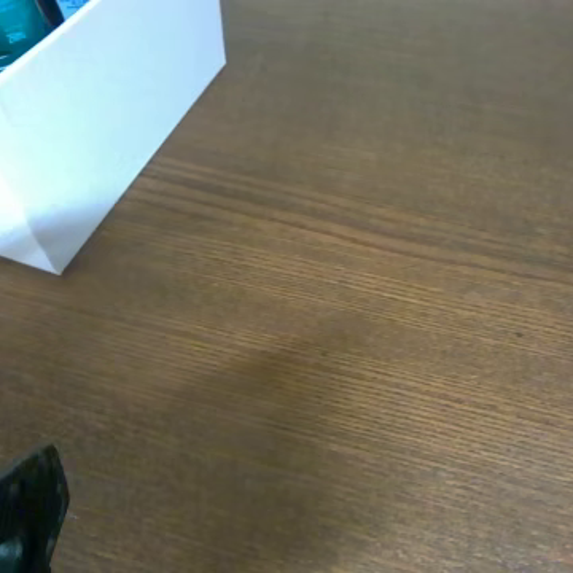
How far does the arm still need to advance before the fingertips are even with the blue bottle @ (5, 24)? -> 223 millimeters.
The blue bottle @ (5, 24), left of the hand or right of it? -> Left.
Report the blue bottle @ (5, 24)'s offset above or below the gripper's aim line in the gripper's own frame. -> 84 millimeters up.
